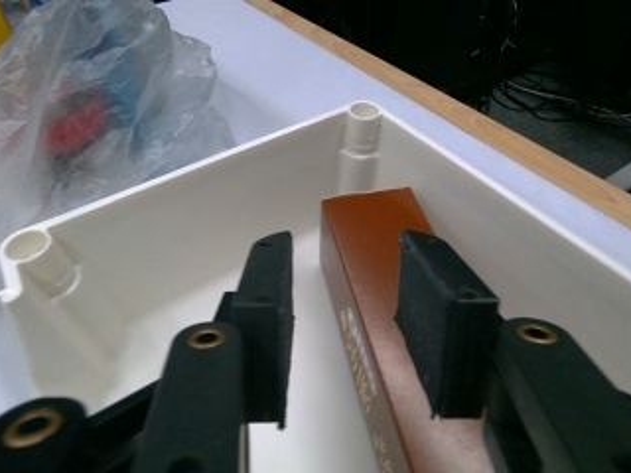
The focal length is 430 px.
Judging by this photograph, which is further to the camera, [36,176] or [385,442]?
[36,176]

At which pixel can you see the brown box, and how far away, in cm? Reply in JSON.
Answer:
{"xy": [377, 296], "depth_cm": 18.2}

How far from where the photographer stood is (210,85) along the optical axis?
1.035 ft

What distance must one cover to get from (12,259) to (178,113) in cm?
14.7

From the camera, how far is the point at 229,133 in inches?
12.94

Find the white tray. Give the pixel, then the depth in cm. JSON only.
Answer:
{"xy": [190, 211], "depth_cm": 21.1}

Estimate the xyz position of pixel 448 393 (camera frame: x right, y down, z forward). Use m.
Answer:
(0.024, 0.028, 0.077)

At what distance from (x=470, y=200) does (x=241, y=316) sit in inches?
6.43

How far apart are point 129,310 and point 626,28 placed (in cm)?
169.4

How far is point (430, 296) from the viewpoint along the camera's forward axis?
0.267 feet

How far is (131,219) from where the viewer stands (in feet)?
0.634

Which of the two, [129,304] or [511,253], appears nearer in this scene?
[511,253]

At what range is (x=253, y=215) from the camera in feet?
0.786

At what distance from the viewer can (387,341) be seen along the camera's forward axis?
0.167m

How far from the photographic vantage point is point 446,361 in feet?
0.248

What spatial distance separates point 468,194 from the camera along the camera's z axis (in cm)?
20.6

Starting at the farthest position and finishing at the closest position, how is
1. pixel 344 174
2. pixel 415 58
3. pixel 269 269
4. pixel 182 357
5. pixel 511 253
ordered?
pixel 415 58 > pixel 344 174 > pixel 511 253 > pixel 269 269 > pixel 182 357

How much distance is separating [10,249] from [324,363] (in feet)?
0.489

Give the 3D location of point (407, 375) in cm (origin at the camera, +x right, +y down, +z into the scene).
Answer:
(3.3, 5.1, 15.7)
